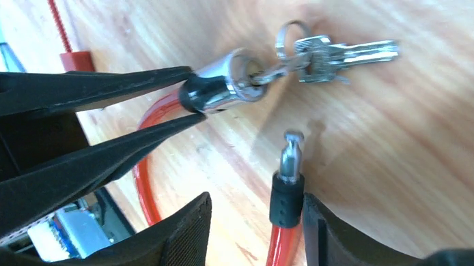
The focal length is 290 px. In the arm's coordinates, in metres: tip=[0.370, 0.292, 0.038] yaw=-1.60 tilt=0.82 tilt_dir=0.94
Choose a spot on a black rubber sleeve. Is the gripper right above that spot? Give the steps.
Black rubber sleeve: at (287, 194)
Where the gripper would land: (285, 184)
Error right in the picture ≈ 0.014 m
Error up in the picture ≈ 0.007 m (measured in the arm's xy plane; from this camera angle, the point appears below the landing spot)
Picture right, in the arm's axes = (cos(yaw), sin(yaw)) = (cos(-1.60), sin(-1.60)) = (-0.029, -1.000)
Picture up, in the arm's axes = (-sin(yaw), cos(yaw)) = (1.000, -0.029)
Move = error right · picture right + error up · picture up = 0.014 · (-0.029, -1.000) + 0.007 · (1.000, -0.029) = (0.007, -0.014) m
Goal = tip + move = (0.370, 0.292) + (0.007, -0.014) = (0.377, 0.278) m
Length of the move = √(0.007² + (-0.014)²) = 0.016 m
Lined up (within 0.02 m)? 0.016 < 0.02, so yes
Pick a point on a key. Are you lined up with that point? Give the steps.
Key: at (333, 57)
Where the gripper would land: (285, 184)
Error right in the picture ≈ 0.026 m
Error up in the picture ≈ 0.070 m
Picture right, in the arm's axes = (cos(yaw), sin(yaw)) = (cos(-1.60), sin(-1.60)) = (-0.029, -1.000)
Picture up, in the arm's axes = (-sin(yaw), cos(yaw)) = (1.000, -0.029)
Move = error right · picture right + error up · picture up = 0.026 · (-0.029, -1.000) + 0.070 · (1.000, -0.029) = (0.069, -0.028) m
Goal = tip + move = (0.370, 0.292) + (0.069, -0.028) = (0.439, 0.264) m
Length of the move = √(0.069² + (-0.028)²) = 0.074 m
Lined up (within 0.02 m)? 0.074 ≥ 0.02, so no
